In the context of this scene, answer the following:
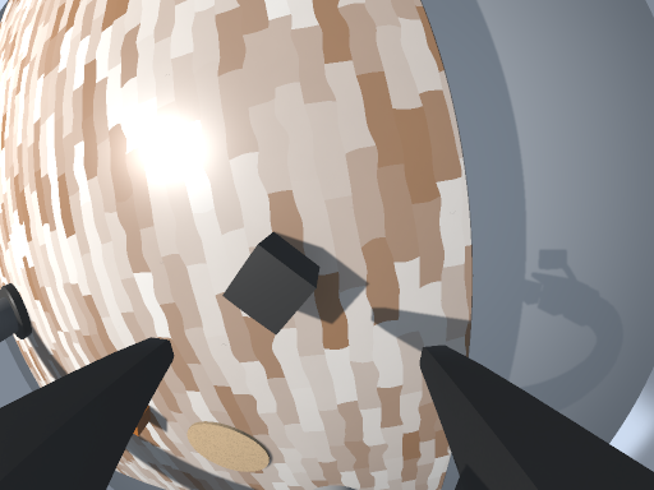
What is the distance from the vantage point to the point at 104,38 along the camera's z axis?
0.442 feet

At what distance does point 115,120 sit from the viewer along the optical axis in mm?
155

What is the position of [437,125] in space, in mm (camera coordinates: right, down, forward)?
(73, -79, 154)

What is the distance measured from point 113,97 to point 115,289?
0.553ft

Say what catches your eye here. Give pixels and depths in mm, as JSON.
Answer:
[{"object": "coaster", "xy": [228, 447], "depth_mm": 222}, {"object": "cube", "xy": [273, 282], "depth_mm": 139}]

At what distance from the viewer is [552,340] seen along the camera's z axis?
48.20 inches

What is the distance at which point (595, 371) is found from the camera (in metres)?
1.319

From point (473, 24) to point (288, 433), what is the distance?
1613 millimetres

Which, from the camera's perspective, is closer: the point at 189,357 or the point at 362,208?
the point at 362,208

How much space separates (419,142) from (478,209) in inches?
43.60

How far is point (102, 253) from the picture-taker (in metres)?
0.180

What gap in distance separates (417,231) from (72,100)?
336 millimetres

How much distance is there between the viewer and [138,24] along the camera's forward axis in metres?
0.134

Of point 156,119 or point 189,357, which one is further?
point 189,357

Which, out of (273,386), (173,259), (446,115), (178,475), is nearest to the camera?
(446,115)

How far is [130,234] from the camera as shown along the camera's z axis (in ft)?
0.575

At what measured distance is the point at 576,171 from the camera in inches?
39.17

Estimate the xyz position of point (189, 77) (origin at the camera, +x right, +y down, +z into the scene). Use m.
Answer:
(-0.099, -0.121, 0.149)
